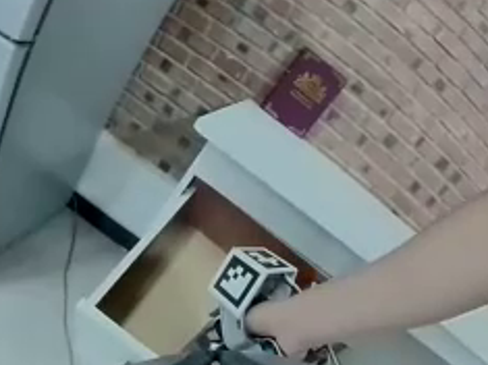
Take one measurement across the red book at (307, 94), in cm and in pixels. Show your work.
Real span ≈ 16.3 cm
Edge pixels: (281, 74), (325, 109)
Span in the image = √((325 - 281)² + (109 - 74)²) = 56 px
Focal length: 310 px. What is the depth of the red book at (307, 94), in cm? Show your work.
Distance = focal length · real span / span in the image = 310 · 16.3 / 56 = 90.2 cm
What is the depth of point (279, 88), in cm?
87.3
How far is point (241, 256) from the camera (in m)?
0.391
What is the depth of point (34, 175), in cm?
77.0
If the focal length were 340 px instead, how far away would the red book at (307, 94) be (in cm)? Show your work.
Distance = focal length · real span / span in the image = 340 · 16.3 / 56 = 99.0 cm
